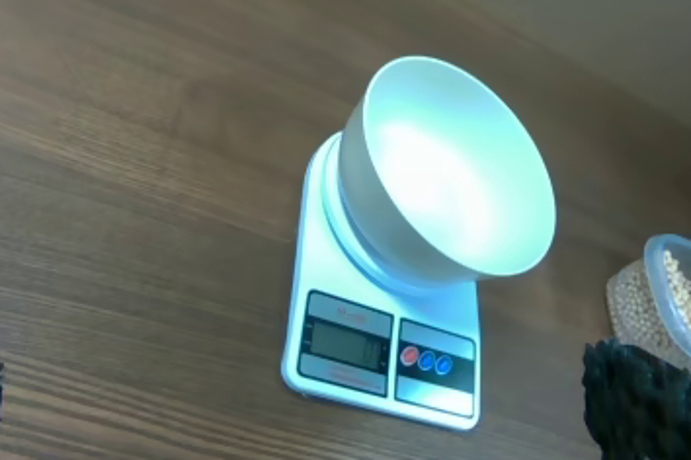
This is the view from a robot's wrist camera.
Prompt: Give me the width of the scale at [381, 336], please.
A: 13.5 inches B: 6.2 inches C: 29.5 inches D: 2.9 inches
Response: B

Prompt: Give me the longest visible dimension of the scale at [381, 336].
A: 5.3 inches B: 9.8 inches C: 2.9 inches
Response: B

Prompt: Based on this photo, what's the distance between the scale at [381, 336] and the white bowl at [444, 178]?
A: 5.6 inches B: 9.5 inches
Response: A

